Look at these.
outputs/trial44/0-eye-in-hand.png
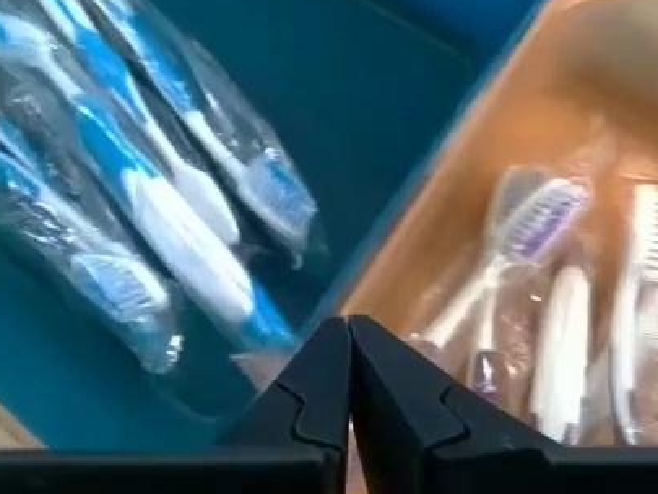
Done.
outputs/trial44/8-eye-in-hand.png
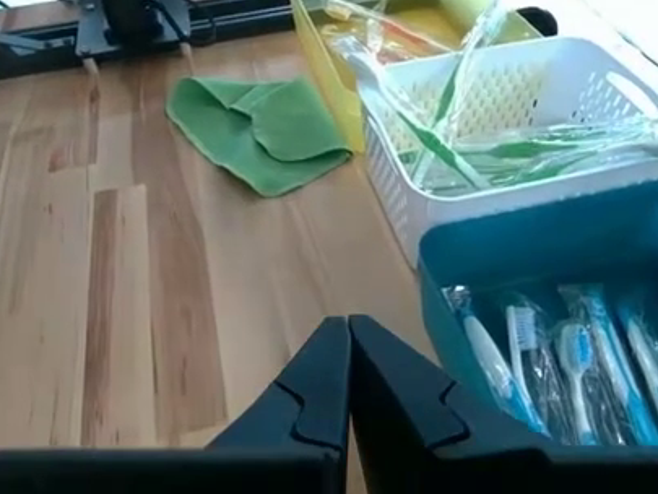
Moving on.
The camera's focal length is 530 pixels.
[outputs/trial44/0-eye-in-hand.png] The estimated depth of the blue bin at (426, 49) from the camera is 7.8in.
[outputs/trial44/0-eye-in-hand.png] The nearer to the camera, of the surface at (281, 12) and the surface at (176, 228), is the surface at (176, 228).
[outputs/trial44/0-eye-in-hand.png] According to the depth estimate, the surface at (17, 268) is 7.5in from the camera.
